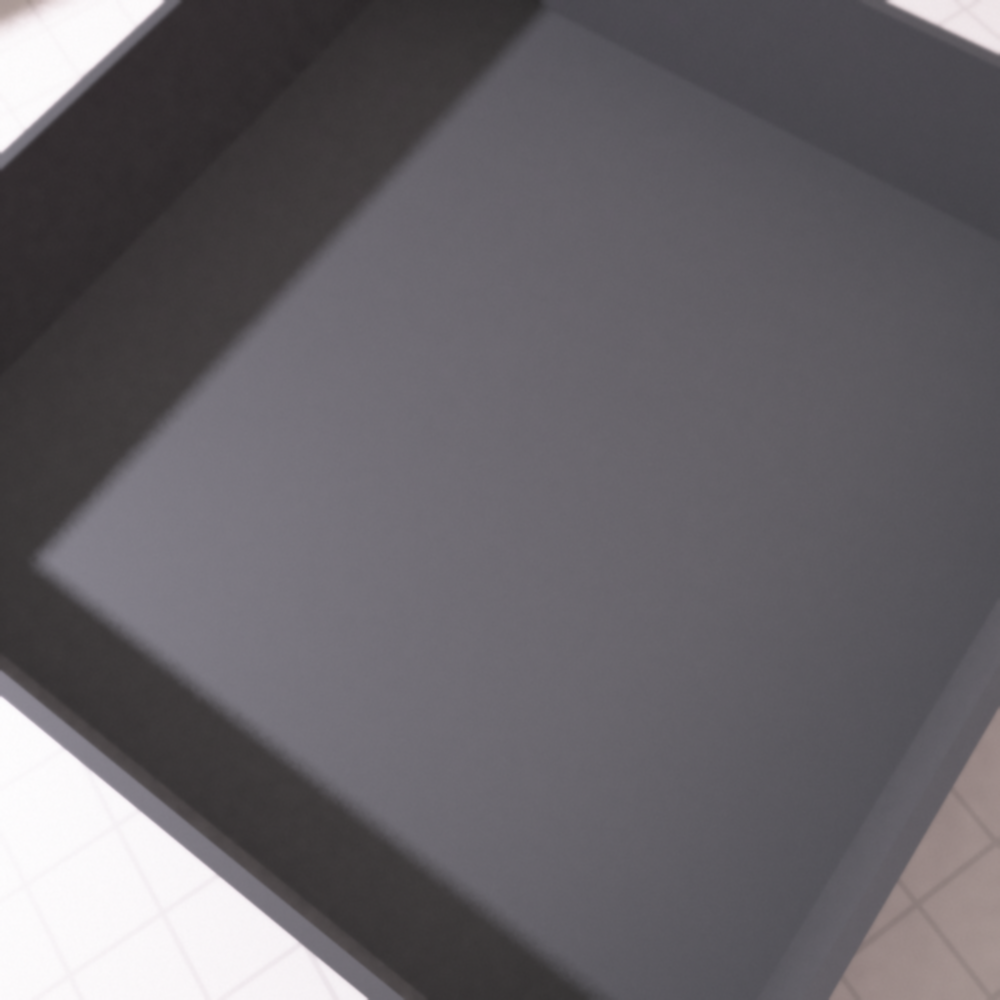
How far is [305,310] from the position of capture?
27.9cm

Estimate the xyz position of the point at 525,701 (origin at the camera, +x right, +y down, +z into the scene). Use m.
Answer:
(0.005, 0.040, 0.240)

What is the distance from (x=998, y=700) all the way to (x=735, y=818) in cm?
5.9

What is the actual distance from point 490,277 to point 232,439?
0.230 feet

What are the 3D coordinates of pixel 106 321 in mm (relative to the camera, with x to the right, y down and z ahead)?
(-92, -42, 280)

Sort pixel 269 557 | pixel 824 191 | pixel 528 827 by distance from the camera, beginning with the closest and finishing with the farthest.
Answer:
pixel 528 827
pixel 269 557
pixel 824 191

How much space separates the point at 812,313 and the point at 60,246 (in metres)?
0.169

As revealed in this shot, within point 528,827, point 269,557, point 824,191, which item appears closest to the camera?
point 528,827

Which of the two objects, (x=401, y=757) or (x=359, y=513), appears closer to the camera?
(x=401, y=757)

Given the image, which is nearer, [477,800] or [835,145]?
[477,800]

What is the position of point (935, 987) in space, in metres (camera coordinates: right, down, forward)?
(0.079, 0.089, 0.219)

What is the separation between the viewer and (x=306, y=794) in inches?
9.23

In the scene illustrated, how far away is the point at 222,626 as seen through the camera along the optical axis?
0.249 m

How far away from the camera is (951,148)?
26.5 cm

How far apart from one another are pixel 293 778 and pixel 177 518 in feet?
0.206

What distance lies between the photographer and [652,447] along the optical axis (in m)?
0.261

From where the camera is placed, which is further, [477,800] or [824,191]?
[824,191]

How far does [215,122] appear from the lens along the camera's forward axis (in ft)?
0.950

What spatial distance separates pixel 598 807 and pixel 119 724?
0.097 meters

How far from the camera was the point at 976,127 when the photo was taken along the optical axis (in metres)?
0.256

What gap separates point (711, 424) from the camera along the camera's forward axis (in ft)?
0.862

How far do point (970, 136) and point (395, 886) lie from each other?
7.73 inches

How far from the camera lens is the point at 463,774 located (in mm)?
235
